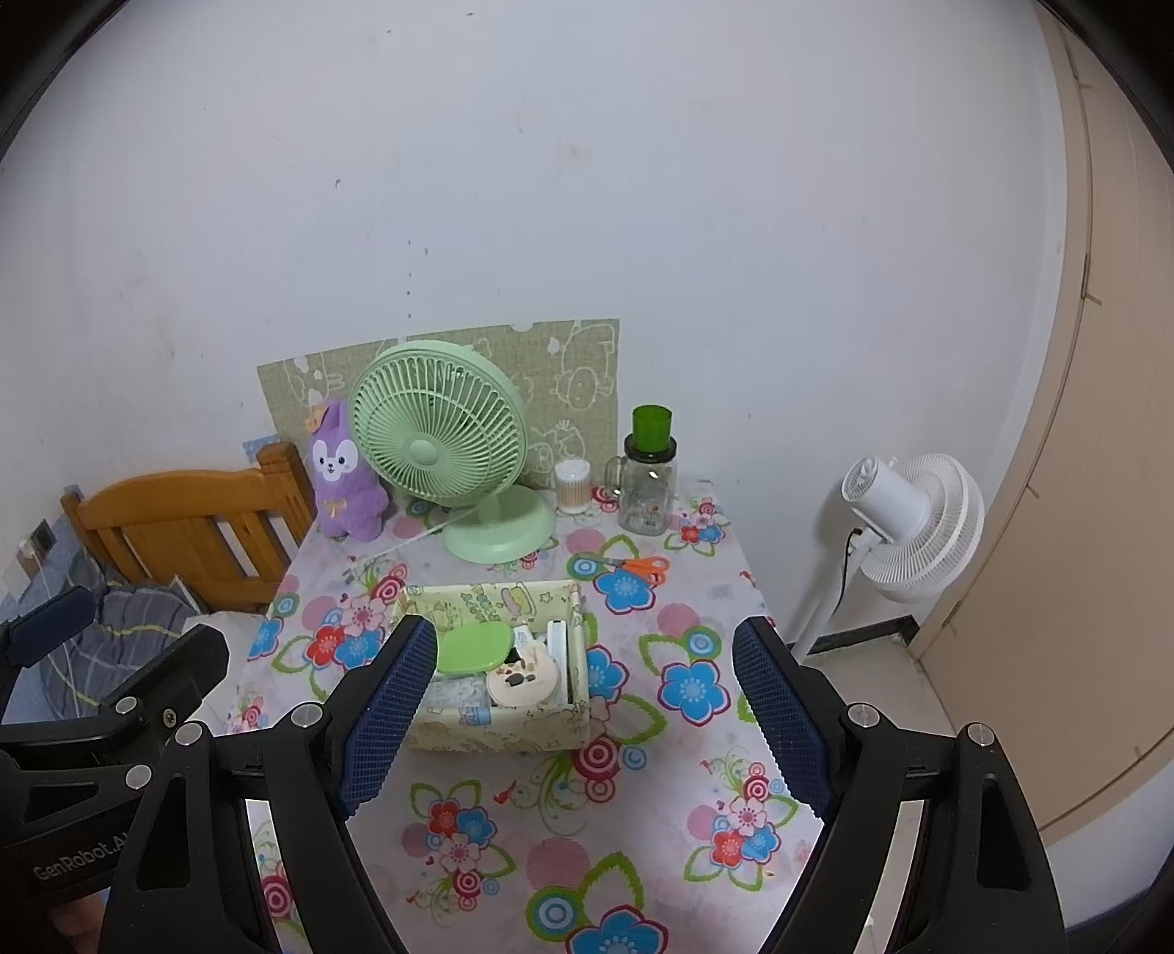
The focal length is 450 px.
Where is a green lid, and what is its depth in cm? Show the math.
Position in the image: (650, 419)
Edge pixels: (651, 453), (652, 404)
Size in pixels = sqrt((652 - 651)^2 + (453 - 404)^2) = 49 px
True size: about 6.6 cm
Depth = focal length * true size / size in pixels = 450 * 6.6 / 49 = 60.6 cm
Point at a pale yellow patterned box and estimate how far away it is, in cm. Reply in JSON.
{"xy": [544, 726], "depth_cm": 36.3}
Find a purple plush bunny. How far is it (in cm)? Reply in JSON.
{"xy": [348, 492], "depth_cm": 63.0}
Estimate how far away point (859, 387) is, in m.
0.704
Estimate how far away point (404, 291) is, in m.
0.559
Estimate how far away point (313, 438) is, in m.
0.624
